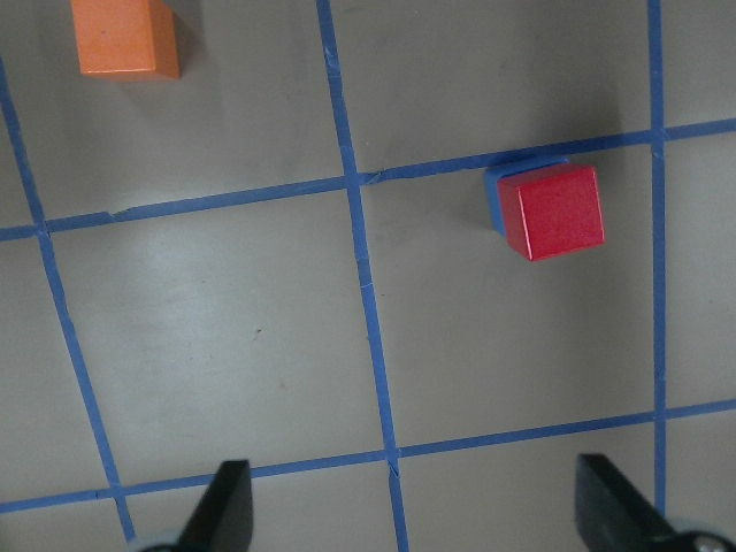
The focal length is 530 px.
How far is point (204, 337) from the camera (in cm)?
43.9
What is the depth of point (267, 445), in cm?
46.4
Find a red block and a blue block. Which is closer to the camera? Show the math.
Red block: at (550, 204), depth ≈ 32.6 cm
Blue block: at (495, 173), depth ≈ 38.0 cm
Depths: 32.6 < 38.0
Answer: red block
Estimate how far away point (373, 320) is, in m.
0.439
